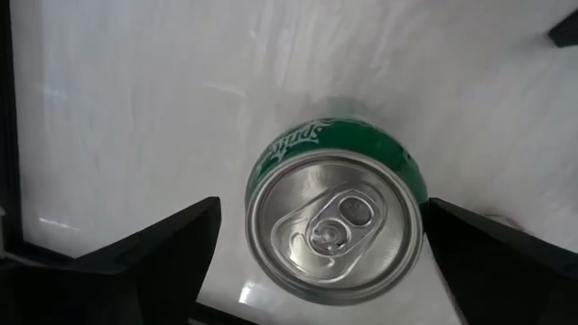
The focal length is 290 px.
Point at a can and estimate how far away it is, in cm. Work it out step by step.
Location: (336, 194)
Edges: (246, 211), (419, 211)
Size in pixels = 419 - 246 = 173 px
True size ≈ 5.6 cm
Distance = focal length × true size / size in pixels = 290 × 5.6 / 173 = 9.4 cm
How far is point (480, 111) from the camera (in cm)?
18.5
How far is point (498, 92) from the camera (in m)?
0.180
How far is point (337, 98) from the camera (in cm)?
19.9
